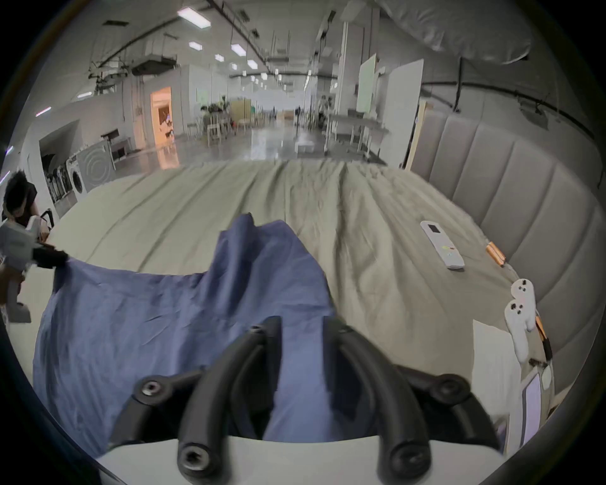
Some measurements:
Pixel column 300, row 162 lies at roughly 667 mm from the camera.
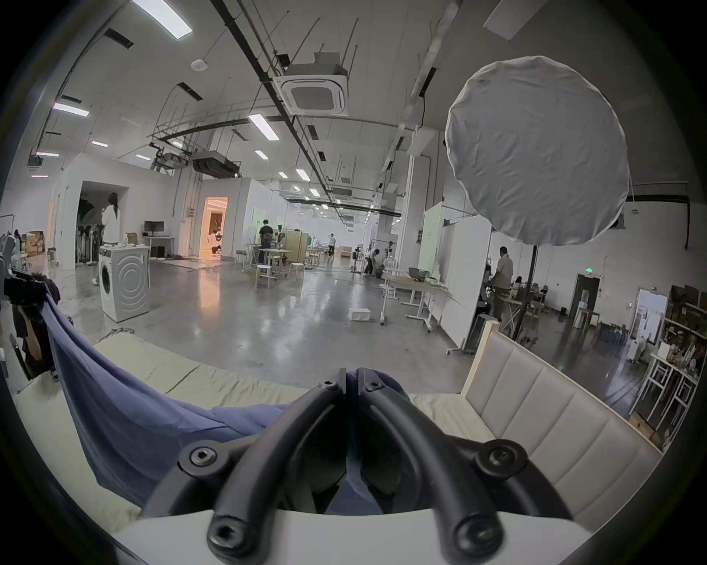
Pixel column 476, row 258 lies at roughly 2323 mm from the camera.
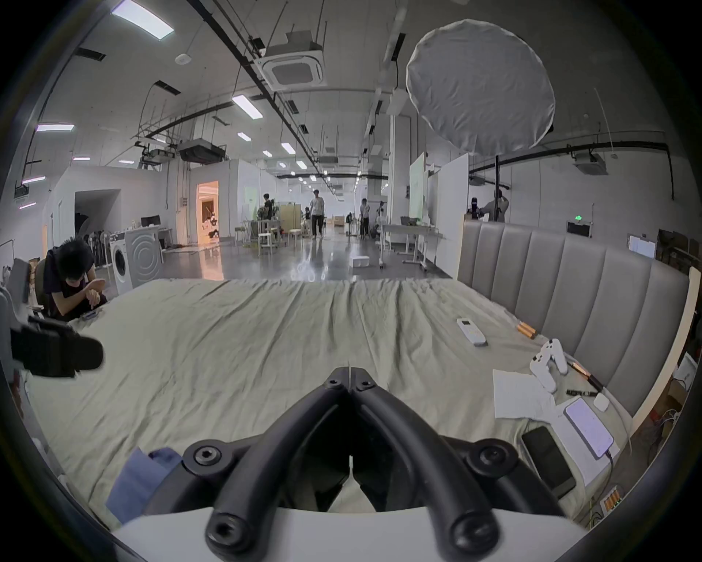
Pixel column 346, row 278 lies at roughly 2842 mm from the camera.
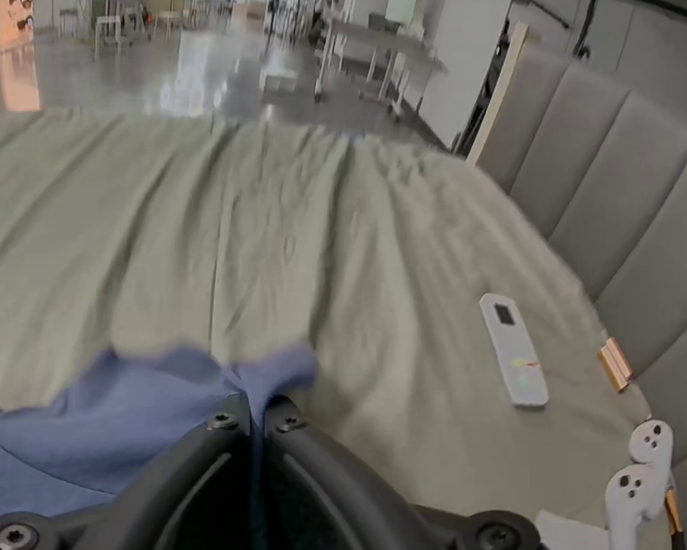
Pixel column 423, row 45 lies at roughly 2570 mm from the camera.
